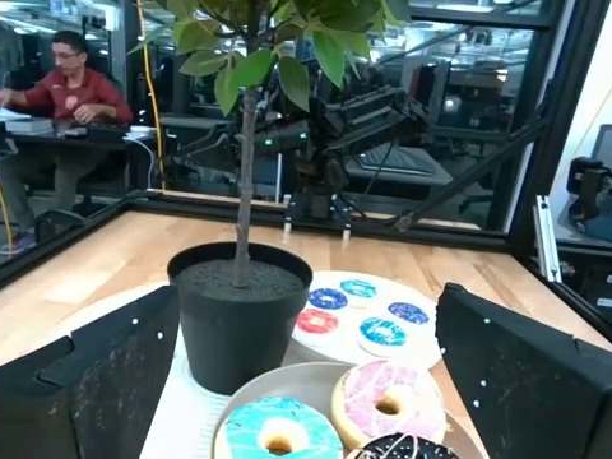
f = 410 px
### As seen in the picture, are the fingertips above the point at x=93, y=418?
Yes

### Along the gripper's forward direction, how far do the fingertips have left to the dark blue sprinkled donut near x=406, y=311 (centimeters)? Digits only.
31.7

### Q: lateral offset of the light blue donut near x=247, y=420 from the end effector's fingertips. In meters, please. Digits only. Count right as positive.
-0.027

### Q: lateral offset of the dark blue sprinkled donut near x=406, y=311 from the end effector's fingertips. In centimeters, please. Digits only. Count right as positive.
+14.1

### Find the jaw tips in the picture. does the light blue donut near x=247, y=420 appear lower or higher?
Lower

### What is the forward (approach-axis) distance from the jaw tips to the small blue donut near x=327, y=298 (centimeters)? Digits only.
33.4

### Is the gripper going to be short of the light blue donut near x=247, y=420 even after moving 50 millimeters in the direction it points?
Yes

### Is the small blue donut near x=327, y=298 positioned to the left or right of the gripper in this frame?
right

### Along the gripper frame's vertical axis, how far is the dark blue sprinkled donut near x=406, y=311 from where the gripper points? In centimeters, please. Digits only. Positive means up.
-18.9

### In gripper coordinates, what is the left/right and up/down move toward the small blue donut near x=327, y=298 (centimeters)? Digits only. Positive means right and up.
[+5.2, -18.2]

